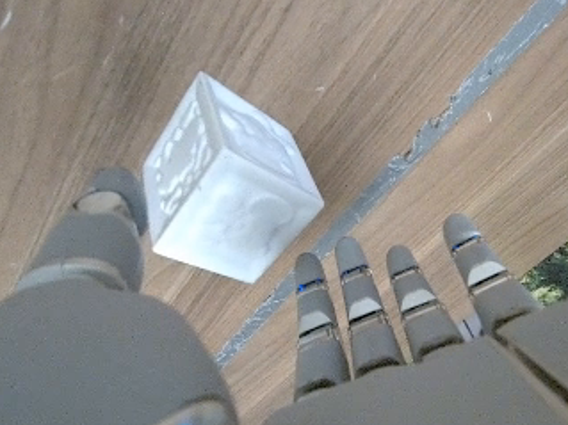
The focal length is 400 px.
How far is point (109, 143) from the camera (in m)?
0.178
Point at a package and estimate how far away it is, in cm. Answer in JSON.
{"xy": [228, 180], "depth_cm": 15.0}
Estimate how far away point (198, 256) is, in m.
0.173
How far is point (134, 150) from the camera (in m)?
0.184
